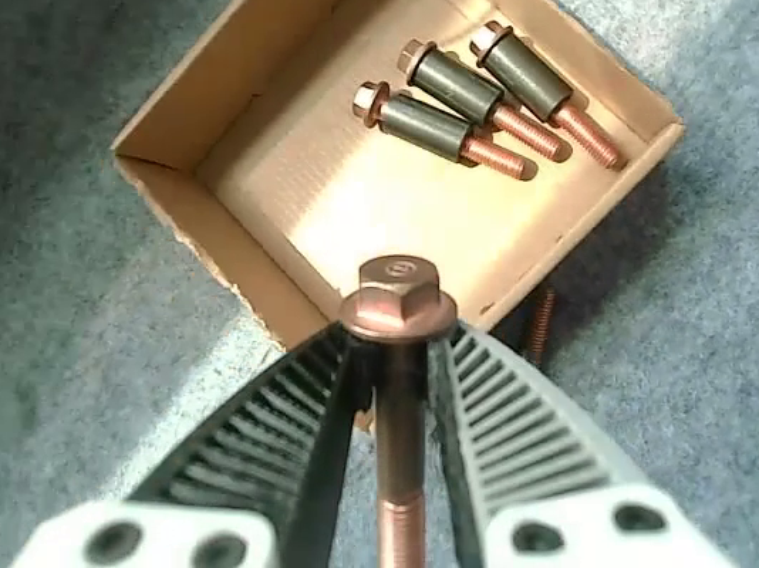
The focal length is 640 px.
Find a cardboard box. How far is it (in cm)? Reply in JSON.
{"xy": [249, 155], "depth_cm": 29.5}
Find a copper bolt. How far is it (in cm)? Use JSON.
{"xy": [543, 308], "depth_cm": 26.1}
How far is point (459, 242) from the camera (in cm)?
27.2
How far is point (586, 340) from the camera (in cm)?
26.3
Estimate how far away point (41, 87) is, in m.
0.32
